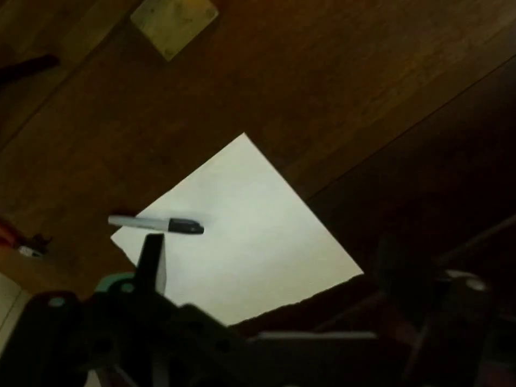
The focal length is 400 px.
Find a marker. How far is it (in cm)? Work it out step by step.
Position in the image: (178, 225)
Edges: (108, 218), (203, 228)
Size in the image = sqrt((203 - 108)^2 + (228 - 218)^2) = 96 px
Actual size ≈ 13.6 cm
Distance from the camera = focal length * actual size / size in the image = 400 * 13.6 / 96 = 56.7 cm
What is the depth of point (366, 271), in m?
0.62
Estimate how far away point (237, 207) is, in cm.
56.9
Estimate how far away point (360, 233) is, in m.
0.59
